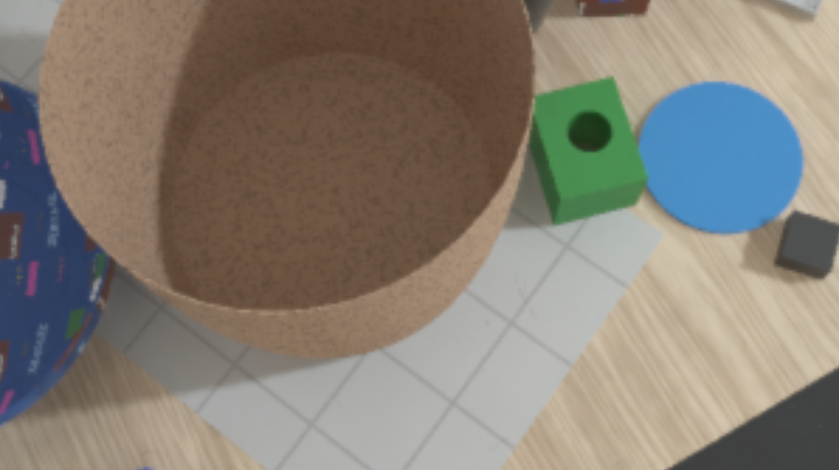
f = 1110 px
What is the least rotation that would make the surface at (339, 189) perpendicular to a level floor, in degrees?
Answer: 90 degrees.
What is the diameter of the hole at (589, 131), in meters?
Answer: 0.027 m.
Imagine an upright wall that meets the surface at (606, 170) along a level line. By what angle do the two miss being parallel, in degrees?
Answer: 89 degrees.
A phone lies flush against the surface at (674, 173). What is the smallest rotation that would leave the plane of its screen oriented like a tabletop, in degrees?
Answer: 0 degrees.
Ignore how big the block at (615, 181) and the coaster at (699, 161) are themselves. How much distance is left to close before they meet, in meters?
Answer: 0.009 m.
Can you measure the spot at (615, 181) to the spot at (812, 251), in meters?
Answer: 0.127 m.
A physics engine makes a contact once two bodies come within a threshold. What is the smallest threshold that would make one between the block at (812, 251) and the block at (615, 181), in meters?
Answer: 0.089 m.
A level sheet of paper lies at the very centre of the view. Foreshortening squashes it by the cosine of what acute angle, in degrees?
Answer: 17 degrees.
